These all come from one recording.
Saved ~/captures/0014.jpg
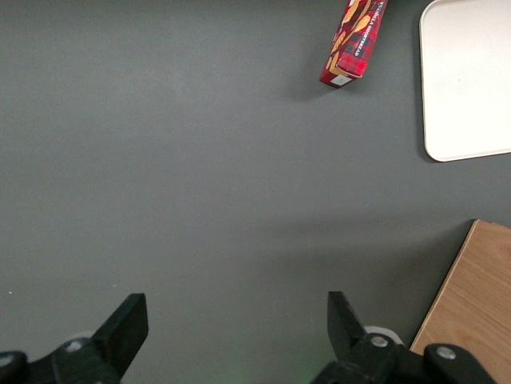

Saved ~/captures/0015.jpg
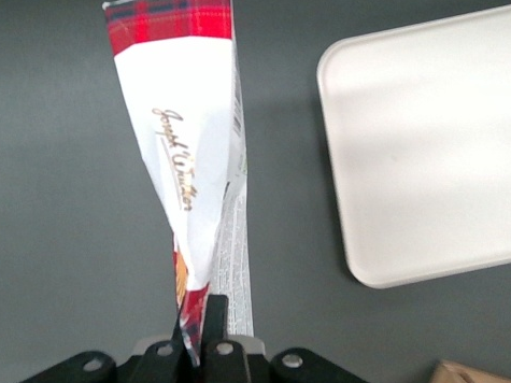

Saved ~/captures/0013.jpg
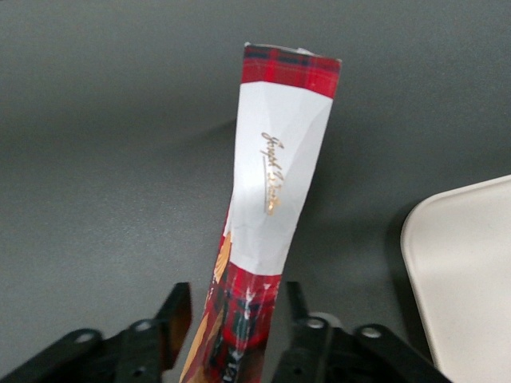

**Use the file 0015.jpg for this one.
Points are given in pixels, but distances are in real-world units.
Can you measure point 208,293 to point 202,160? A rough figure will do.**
4 cm

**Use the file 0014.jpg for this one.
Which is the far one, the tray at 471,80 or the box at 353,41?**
The tray

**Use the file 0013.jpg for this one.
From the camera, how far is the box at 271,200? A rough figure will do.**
11 cm

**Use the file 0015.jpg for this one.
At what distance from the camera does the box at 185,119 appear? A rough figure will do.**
13 cm

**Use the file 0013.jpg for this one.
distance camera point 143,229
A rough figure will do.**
23 cm

